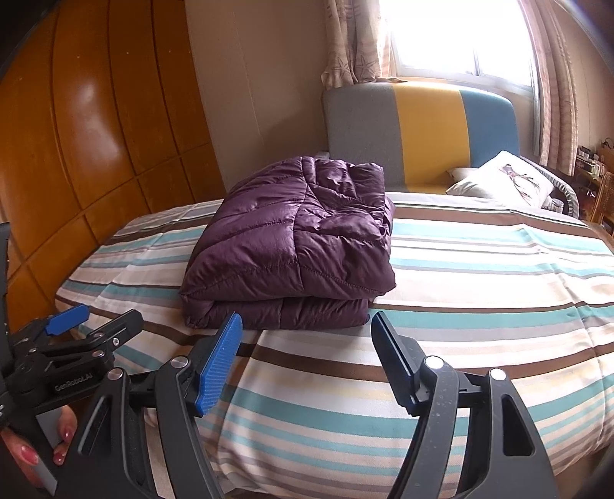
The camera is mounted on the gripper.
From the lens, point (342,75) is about 1.02 m away.
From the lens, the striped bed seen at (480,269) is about 0.28 m away.
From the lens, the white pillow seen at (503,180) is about 0.61 m away.
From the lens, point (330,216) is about 0.24 m away.
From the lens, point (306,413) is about 0.17 m away.
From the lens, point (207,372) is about 0.07 m away.
